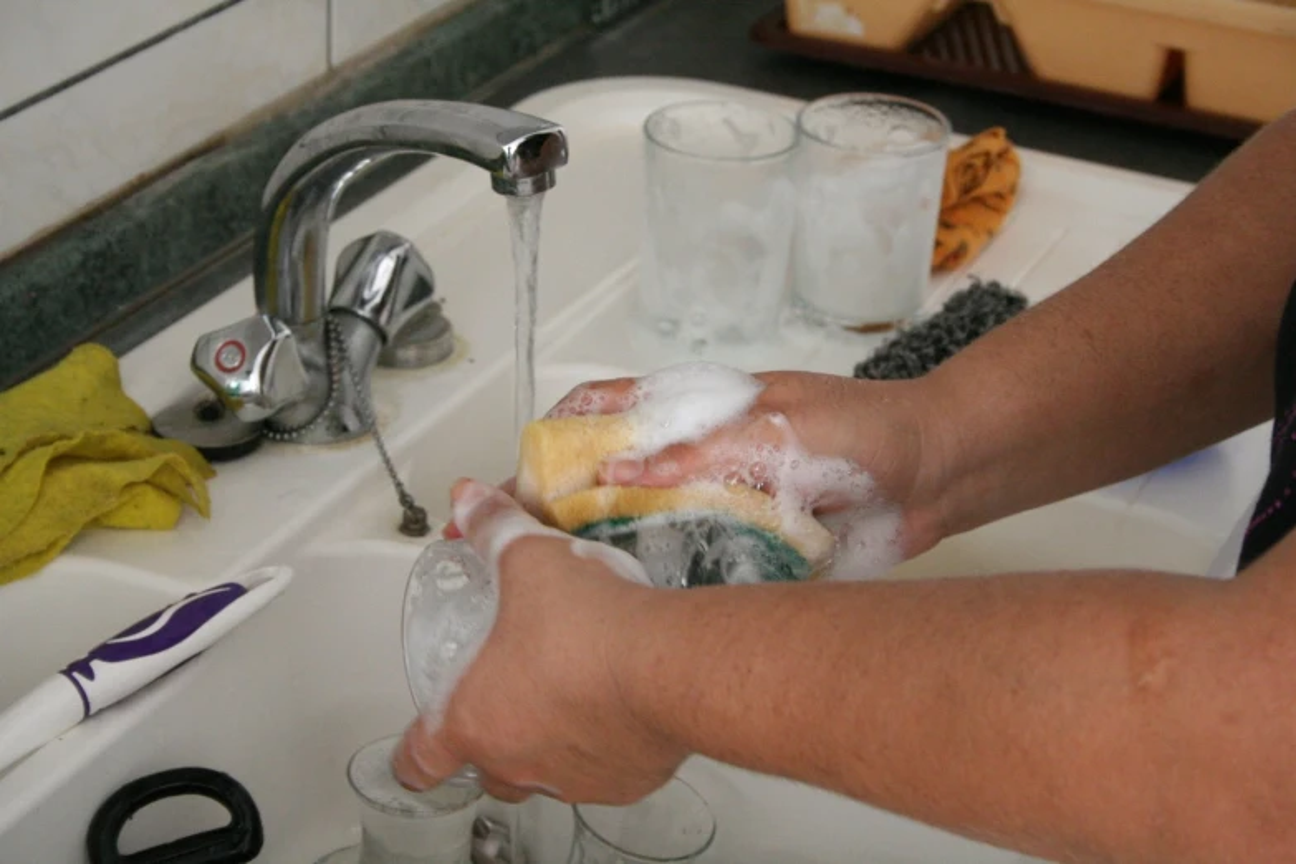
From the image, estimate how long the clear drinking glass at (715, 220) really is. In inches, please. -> 3.8
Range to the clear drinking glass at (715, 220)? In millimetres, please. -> 934
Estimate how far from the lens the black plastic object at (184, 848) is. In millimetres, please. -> 719
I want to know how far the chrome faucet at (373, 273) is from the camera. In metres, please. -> 0.879
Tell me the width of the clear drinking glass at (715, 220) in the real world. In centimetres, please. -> 5.8
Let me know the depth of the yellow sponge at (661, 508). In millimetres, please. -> 732
